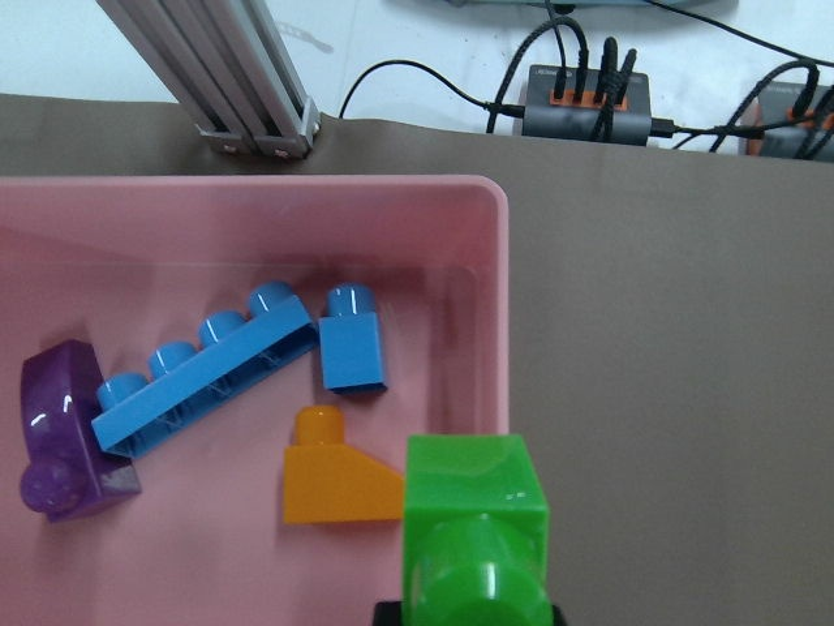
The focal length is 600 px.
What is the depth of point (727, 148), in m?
0.473
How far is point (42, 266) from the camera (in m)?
0.376
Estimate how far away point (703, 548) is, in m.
0.314
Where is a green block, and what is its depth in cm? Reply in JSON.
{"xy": [476, 505], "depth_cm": 13.6}
